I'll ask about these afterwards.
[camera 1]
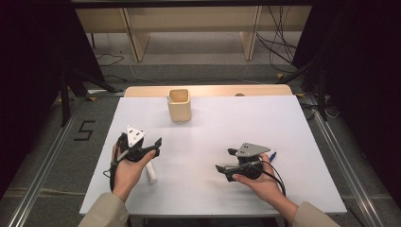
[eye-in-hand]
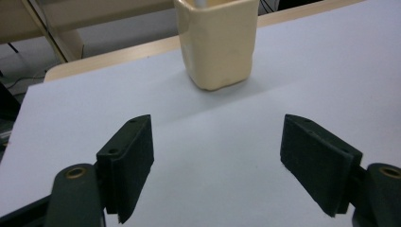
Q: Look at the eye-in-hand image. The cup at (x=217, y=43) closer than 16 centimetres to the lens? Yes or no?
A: no
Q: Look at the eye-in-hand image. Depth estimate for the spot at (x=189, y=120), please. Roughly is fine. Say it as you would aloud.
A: twenty-five centimetres
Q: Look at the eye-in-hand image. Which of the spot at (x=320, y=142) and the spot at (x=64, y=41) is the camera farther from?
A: the spot at (x=64, y=41)
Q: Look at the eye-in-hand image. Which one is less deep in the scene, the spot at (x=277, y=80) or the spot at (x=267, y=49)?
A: the spot at (x=277, y=80)
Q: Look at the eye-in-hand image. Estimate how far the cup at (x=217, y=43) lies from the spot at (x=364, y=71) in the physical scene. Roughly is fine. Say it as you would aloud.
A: twenty-three centimetres
